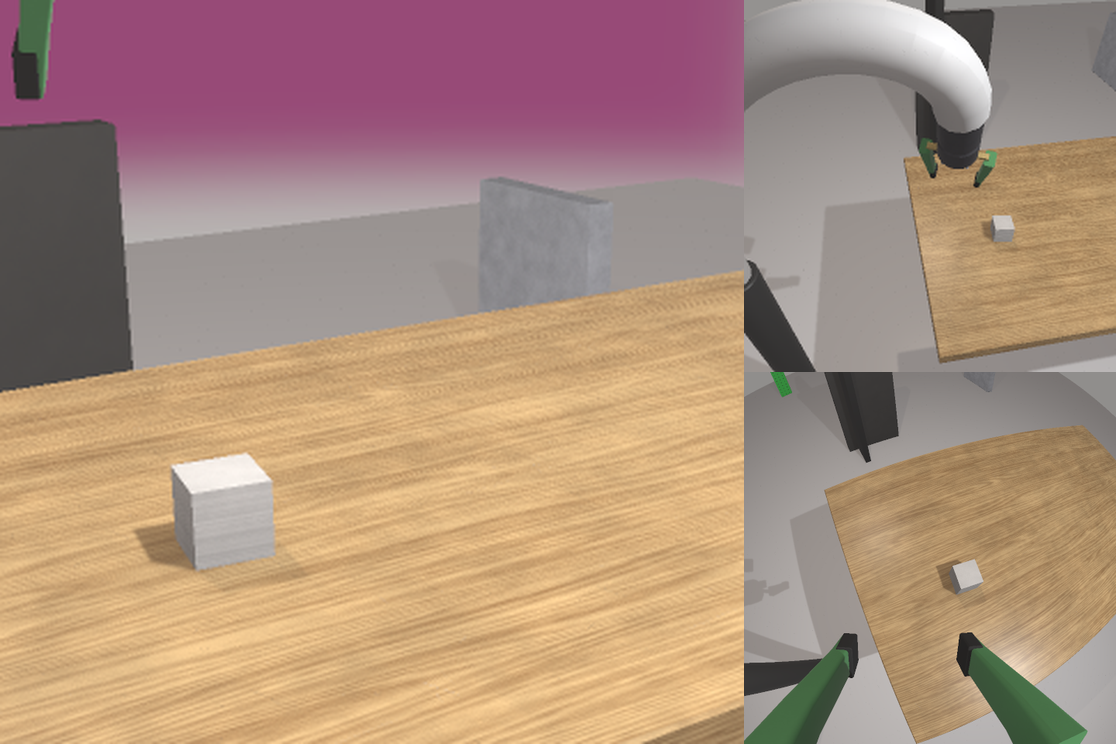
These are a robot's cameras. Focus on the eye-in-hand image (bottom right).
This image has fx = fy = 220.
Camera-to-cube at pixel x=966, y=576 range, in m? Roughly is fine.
0.38 m.
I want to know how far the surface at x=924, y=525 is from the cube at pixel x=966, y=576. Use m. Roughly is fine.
Approximately 0.15 m.
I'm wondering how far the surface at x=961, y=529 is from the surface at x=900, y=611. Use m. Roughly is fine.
Looks like 0.21 m.
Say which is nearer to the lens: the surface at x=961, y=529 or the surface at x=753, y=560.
Closer: the surface at x=961, y=529
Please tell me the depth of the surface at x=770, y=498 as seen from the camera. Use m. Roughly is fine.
Somewhere near 1.39 m.
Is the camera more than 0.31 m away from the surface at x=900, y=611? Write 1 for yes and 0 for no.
1
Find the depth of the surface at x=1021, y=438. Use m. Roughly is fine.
Maybe 0.61 m.
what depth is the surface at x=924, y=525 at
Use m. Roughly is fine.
Its depth is about 0.46 m.
